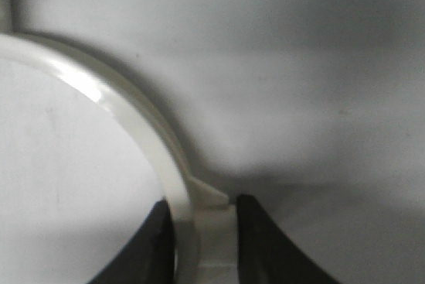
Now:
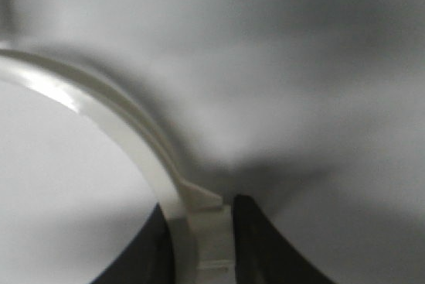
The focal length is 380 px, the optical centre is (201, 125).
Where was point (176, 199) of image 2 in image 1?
moved
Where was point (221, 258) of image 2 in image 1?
moved
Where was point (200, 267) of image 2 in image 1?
moved
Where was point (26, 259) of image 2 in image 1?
out of view
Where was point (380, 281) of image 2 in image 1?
out of view
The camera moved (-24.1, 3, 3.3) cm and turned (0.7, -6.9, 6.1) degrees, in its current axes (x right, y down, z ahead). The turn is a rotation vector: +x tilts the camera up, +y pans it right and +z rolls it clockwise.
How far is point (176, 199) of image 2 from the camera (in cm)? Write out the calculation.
In image 1: it moved, so can't triangulate
Depth ≈ 10.3 cm
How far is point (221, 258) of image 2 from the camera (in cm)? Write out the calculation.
In image 1: it moved, so can't triangulate
Depth ≈ 10.6 cm
